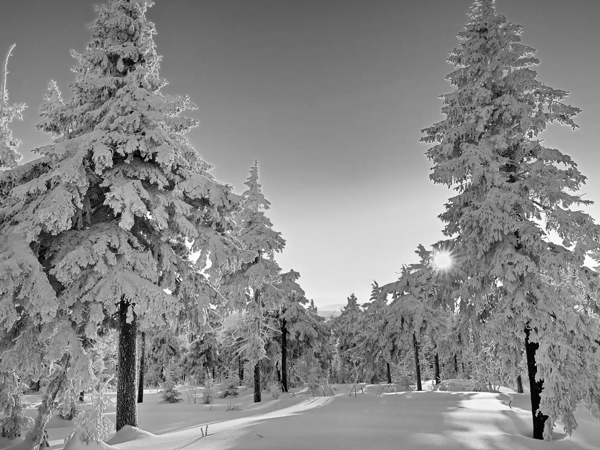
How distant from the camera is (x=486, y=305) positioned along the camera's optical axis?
12.2 metres

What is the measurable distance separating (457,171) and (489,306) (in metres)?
4.42

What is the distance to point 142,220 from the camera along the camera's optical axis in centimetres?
1152

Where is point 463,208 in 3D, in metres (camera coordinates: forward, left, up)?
(11.86, -5.06, 0.49)

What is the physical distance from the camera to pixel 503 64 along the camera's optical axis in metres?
11.7

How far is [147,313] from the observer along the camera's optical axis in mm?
9675

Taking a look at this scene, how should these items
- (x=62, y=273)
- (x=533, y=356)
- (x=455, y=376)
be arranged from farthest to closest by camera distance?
(x=455, y=376) → (x=533, y=356) → (x=62, y=273)

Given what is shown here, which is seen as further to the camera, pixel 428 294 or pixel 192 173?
pixel 428 294

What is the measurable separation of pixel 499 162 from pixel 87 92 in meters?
12.5

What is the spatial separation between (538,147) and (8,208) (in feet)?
48.8

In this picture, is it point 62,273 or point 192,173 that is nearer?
point 62,273

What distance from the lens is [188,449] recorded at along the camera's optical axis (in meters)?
8.40

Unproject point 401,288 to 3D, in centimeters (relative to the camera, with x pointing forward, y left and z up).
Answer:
(2832, -748, -474)

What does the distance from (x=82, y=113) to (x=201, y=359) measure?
122ft

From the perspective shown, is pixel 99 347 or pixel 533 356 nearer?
pixel 533 356

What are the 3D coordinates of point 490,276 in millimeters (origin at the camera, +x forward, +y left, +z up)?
(11191, -5561, -1500)

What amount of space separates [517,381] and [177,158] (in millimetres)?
28526

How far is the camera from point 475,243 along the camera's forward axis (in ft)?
37.7

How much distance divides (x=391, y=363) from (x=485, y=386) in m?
17.1

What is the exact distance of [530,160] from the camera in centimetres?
1204

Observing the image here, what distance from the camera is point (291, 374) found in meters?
38.4

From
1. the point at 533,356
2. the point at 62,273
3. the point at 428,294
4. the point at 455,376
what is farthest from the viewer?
the point at 455,376

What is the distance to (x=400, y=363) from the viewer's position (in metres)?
45.8
